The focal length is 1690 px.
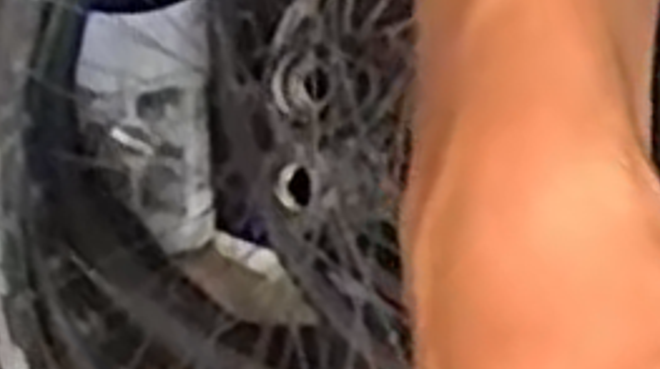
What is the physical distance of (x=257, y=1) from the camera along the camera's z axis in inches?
45.29

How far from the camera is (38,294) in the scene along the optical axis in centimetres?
117.7

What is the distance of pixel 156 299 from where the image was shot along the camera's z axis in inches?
47.77

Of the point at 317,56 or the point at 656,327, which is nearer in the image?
the point at 656,327

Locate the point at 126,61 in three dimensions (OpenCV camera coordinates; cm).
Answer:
(-15.8, -9.6, 131.1)

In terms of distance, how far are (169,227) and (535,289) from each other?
48.77 inches

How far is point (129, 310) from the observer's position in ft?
3.96

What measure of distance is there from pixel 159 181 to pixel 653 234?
3.853ft

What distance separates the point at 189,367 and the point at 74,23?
0.27m

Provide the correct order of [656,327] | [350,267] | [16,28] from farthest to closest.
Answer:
[16,28]
[350,267]
[656,327]

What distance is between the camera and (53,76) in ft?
4.10

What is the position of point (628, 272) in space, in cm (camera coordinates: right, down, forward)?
(5.3, 1.6, 30.2)

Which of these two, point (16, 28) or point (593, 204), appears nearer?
point (593, 204)

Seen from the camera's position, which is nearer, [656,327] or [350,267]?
[656,327]

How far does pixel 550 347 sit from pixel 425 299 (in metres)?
0.04

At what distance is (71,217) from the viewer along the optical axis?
1202 mm

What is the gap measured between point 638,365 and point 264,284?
44.65 inches

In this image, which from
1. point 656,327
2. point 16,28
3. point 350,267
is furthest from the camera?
point 16,28

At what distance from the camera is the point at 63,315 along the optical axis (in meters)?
1.18

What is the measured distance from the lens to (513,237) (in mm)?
310

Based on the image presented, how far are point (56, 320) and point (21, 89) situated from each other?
163mm

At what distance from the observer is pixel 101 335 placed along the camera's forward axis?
1.19m

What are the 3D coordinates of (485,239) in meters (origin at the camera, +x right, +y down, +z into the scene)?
(0.029, 0.010, 0.314)
